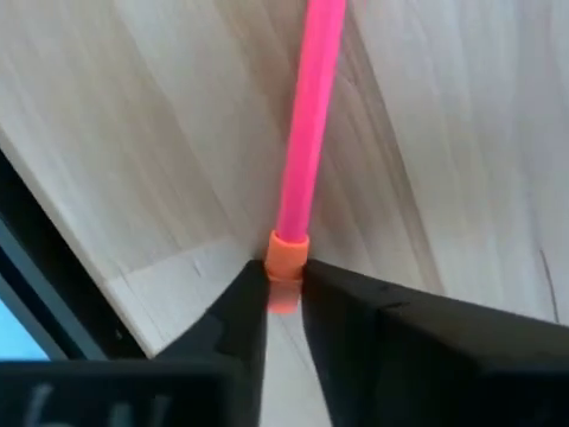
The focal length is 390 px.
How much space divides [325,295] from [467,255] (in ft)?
0.12

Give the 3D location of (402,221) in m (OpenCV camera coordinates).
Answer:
(0.027, 0.002, 0.093)

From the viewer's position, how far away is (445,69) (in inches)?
3.14

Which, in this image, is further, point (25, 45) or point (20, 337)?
point (20, 337)

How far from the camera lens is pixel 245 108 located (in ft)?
0.27

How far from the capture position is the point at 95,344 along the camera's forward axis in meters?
0.11

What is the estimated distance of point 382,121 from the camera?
3.28 inches

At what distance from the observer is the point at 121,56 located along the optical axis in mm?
78

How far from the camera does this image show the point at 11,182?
3.56 inches

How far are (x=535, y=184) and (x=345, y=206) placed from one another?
0.135ft

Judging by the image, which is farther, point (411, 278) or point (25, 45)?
point (411, 278)

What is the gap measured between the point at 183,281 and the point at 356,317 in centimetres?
4.9

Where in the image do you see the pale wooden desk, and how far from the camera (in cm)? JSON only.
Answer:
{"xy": [108, 154], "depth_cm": 8.7}

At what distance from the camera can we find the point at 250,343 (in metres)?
0.06

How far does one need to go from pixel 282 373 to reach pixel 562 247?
0.08 m

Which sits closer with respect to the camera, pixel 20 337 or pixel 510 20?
pixel 510 20

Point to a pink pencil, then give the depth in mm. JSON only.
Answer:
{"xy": [308, 131], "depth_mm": 78}

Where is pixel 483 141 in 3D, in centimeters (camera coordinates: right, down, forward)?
(4.2, -1.5, 8.5)

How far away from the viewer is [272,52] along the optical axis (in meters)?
0.08
